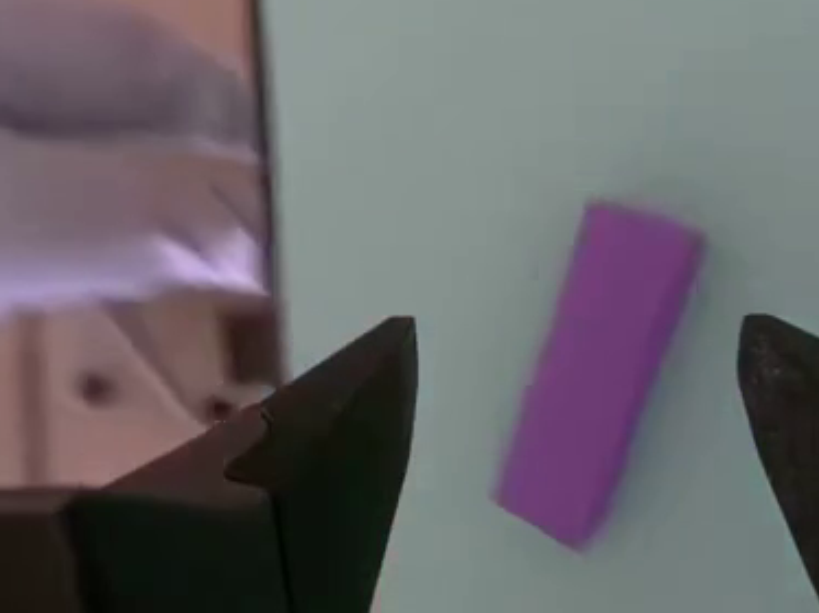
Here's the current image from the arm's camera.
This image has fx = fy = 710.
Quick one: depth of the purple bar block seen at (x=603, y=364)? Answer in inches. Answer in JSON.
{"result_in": 6.4}
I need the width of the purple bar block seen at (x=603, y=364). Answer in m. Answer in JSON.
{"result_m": 0.027}
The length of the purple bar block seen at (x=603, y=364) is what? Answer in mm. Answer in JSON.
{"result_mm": 80}
